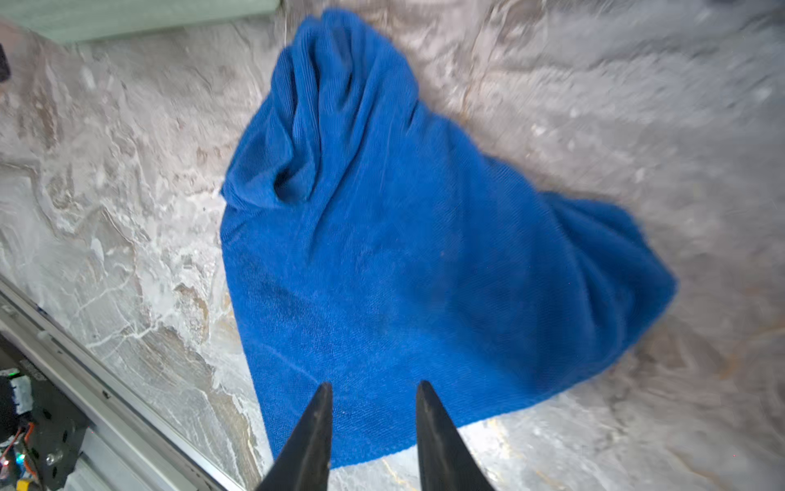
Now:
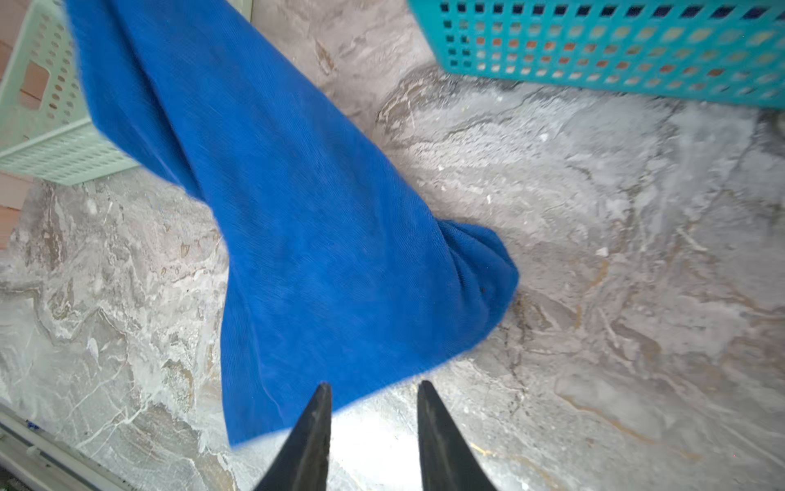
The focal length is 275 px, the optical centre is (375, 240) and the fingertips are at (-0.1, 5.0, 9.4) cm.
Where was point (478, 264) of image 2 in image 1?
[611, 263]
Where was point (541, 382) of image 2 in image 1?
[649, 428]
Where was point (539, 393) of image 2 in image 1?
[641, 440]
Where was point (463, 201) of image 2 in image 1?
[598, 170]
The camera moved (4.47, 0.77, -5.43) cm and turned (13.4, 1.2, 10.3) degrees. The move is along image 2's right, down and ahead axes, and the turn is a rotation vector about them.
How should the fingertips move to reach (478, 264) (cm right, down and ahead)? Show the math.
Same point in image 1: (611, 263)
Lens distortion: small
Without the rotation = (611, 263) rotated by (-13.4, -1.2, -10.3) degrees = (614, 285)
Parallax in x = 614 − 478 = 136 px
Pixels from centre = 614 − 375 = 239 px
Depth = (focal length × move right − pixels from centre × move ahead) / parallax = (275 × 4.47 − 239 × (-5.43)) / 136 = (1229.25 − (-1297.77)) / 136 = 2527.02 / 136 = 18.6 cm
Right of the camera = (x − centre x) × depth / focal length = (478 − 375) × 18.6 / 275 = 7.0 cm
Down from the camera = (y − centre y) × depth / focal length = (264 − 240) × 18.6 / 275 = 1.6 cm
Offset = (right, down, depth) − fingertips = (7.0, 1.6, 18.6) − (-0.1, 5.0, 9.4) = (7.1, -3.4, 9.2) cm
Is that point where the fingertips would close? no
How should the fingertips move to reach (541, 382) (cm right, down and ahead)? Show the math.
Same point in image 1: (649, 428)
Lens distortion: small
Without the rotation = (649, 428) rotated by (-13.4, -1.2, -10.3) degrees = (729, 468)
Parallax in x = 729 − 541 = 188 px
Pixels from centre = 729 − 375 = 354 px
Depth = (focal length × move right − pixels from centre × move ahead) / parallax = (275 × 4.47 − 354 × (-5.43)) / 188 = (1229.25 − (-1922.22)) / 188 = 3151.47 / 188 = 16.8 cm
Right of the camera ≈ 10.2 cm
Down from the camera ≈ 8.1 cm
Offset = (right, down, depth) − fingertips = (10.2, 8.1, 16.8) − (-0.1, 5.0, 9.4) = (10.3, 3.1, 7.4) cm
Is that point where the fingertips would close? no
